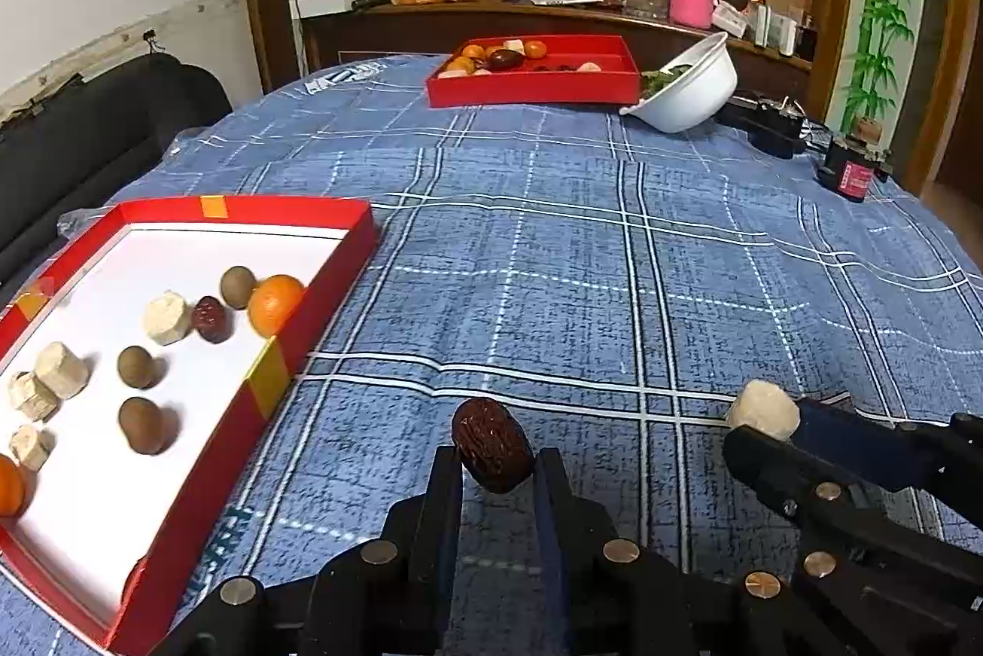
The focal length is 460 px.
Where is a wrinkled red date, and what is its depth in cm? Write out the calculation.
Pixel: (494, 450)
Edge pixels: (460, 406), (520, 482)
Span in pixels = √((520 - 460)² + (482 - 406)²) = 97 px
Actual span ≈ 2.6 cm
Distance from the camera = focal length × actual span / span in pixels = 460 × 2.6 / 97 = 12.3 cm
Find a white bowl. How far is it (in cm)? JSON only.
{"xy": [700, 90], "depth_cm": 34.7}
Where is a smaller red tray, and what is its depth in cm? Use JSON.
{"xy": [524, 83], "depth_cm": 43.8}
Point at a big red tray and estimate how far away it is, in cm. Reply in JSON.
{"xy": [110, 532], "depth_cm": 13.7}
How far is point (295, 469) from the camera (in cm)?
17.1
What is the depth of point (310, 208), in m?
0.27
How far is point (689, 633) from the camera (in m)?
0.06
